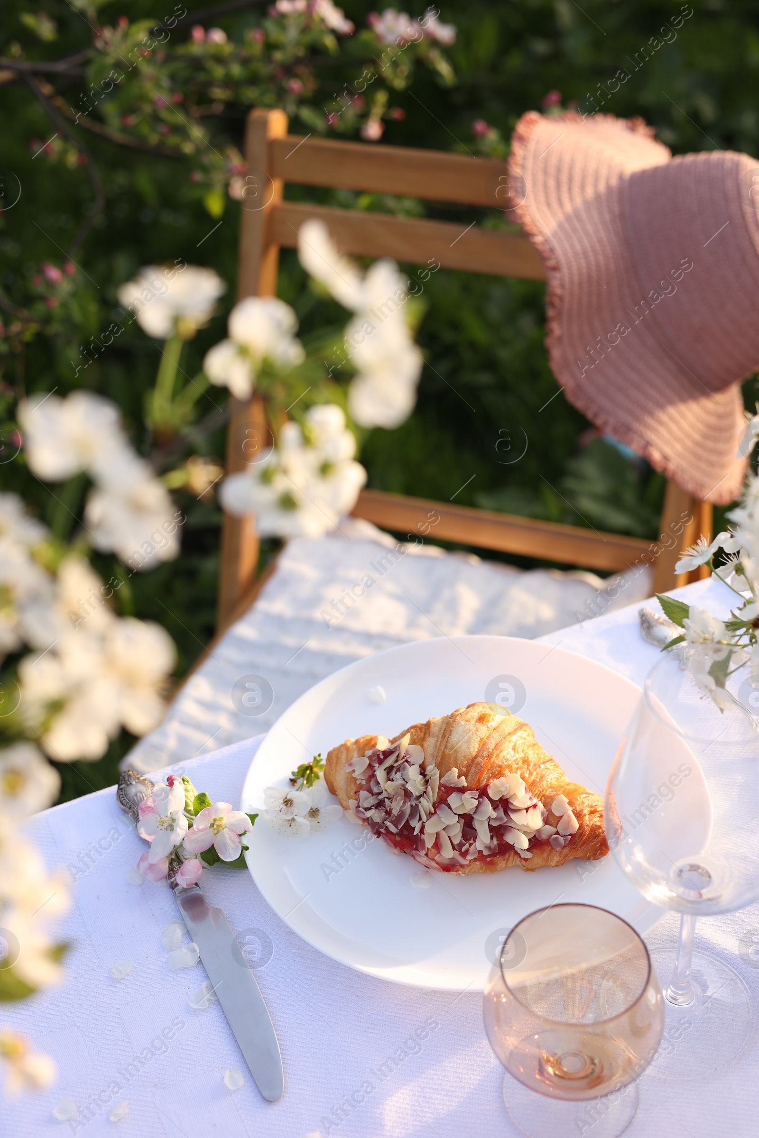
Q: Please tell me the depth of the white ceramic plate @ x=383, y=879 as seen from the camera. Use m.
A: around 0.89 metres
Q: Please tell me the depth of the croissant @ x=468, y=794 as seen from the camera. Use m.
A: around 0.87 metres
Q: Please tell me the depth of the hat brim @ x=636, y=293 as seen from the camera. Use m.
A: around 1.25 metres
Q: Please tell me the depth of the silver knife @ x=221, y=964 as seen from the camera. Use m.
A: around 0.86 metres
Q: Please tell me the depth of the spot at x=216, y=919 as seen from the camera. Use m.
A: around 0.88 metres
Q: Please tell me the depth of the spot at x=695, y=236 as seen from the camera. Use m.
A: around 1.22 metres
